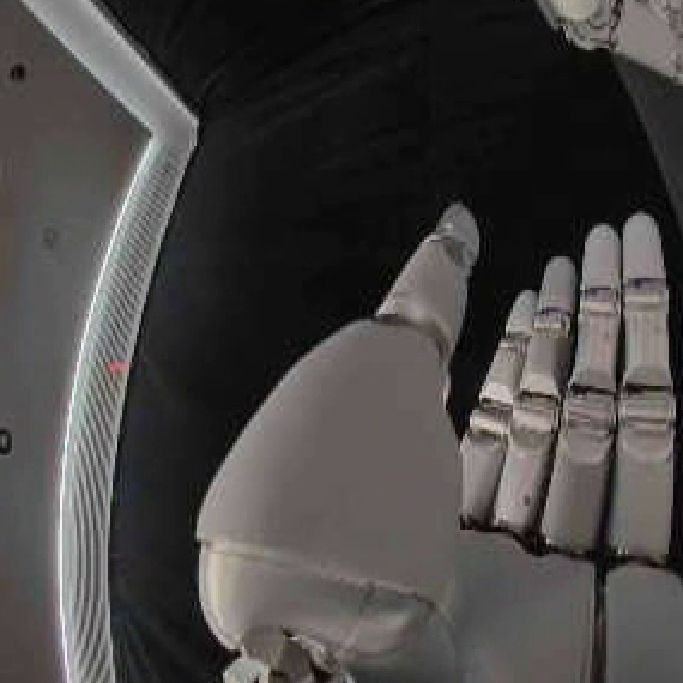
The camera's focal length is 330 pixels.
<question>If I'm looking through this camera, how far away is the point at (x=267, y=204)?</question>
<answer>about 39.8 inches</answer>
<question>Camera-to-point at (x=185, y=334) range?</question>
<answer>about 39.7 inches</answer>
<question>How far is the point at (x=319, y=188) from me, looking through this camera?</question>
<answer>about 35.6 inches</answer>
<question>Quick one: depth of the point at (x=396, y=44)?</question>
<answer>about 39.0 inches</answer>
